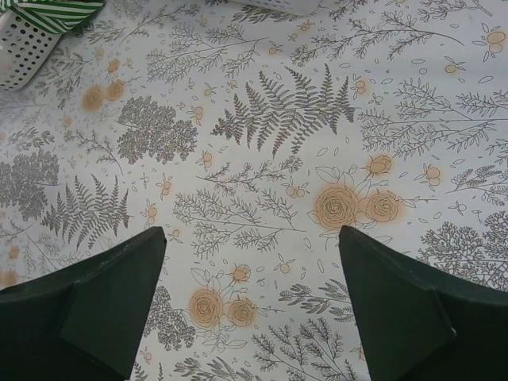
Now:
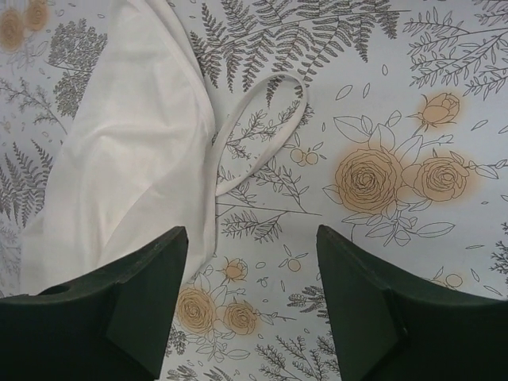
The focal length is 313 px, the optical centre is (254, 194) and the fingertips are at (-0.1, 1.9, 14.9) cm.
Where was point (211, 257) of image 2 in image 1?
[223, 264]
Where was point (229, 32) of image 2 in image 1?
[251, 111]
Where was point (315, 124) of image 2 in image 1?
[303, 170]
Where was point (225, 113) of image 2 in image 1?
[243, 162]
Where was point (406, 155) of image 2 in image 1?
[361, 192]
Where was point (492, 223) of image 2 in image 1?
[414, 236]
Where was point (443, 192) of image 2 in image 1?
[384, 216]
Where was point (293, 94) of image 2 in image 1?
[290, 151]
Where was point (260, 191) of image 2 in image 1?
[264, 214]
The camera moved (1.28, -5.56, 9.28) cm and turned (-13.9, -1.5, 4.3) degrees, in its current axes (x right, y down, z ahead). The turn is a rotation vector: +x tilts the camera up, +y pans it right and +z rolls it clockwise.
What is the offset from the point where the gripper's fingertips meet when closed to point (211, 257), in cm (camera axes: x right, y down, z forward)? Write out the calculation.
Same point in image 1: (223, 264)
Lens distortion: small
With the camera's turn undone = (223, 264) rotated by (13.9, 1.5, -4.3) degrees = (234, 189)
Disparity in y = 189 − 257 = -68 px
Pixels from centre = 189 − 194 = -5 px
Depth = (focal length × move down − pixels from centre × move ahead) ÷ disparity = (313 × (-5.56) − (-5) × 9.28) ÷ (-68) = (-1740.28 − (-46.4)) ÷ (-68) = -1693.88 ÷ (-68) = 24.9 cm
Right of the camera = (x − centre x) × depth ÷ focal length = (211 − 254) × 24.9 ÷ 313 = -3.4 cm
Down from the camera = (y − centre y) × depth ÷ focal length = (257 − 194) × 24.9 ÷ 313 = 5.0 cm
Offset = (right, down, depth) − fingertips = (-3.4, 5.0, 24.9) − (-0.1, 1.9, 14.9) = (-3.3, 3.1, 10.0) cm
Between the fingers? no
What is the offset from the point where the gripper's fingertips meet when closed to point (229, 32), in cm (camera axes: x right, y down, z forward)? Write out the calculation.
Same point in image 1: (251, 111)
Lens distortion: small
With the camera's turn undone = (251, 111) rotated by (13.9, 1.5, -4.3) degrees = (249, 23)
Disparity in x = 249 − 229 = 20 px
Pixels from centre = 249 − 254 = -5 px
Depth = (focal length × move right − pixels from centre × move ahead) ÷ disparity = (313 × 1.28 − (-5) × 9.28) ÷ 20 = (400.64 − (-46.4)) ÷ 20 = 447.04 ÷ 20 = 22.4 cm
Right of the camera = (x − centre x) × depth ÷ focal length = (229 − 254) × 22.4 ÷ 313 = -1.8 cm
Down from the camera = (y − centre y) × depth ÷ focal length = (32 − 194) × 22.4 ÷ 313 = -11.6 cm
Offset = (right, down, depth) − fingertips = (-1.8, -11.6, 22.4) − (-0.1, 1.9, 14.9) = (-1.7, -13.5, 7.5) cm
Between the fingers? no
